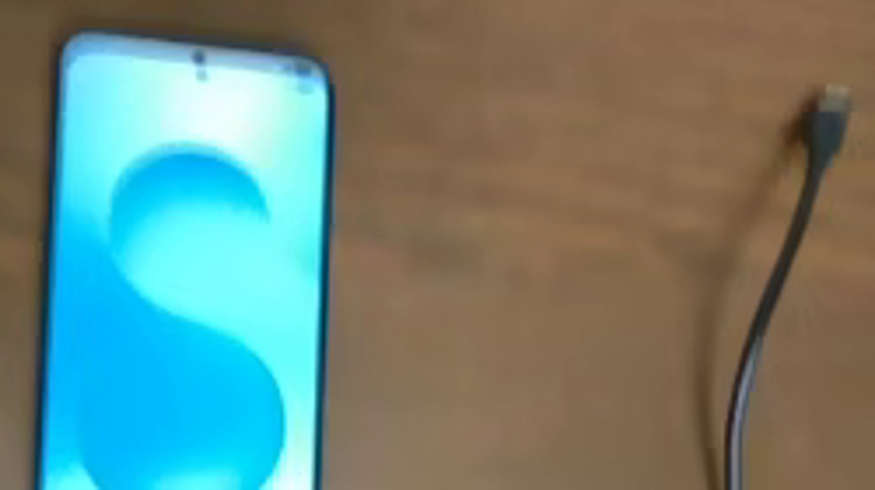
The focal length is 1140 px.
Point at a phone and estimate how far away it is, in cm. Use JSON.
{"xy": [187, 271], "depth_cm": 30.5}
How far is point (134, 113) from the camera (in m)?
0.303
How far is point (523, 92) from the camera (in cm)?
34.5
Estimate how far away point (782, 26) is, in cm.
37.3
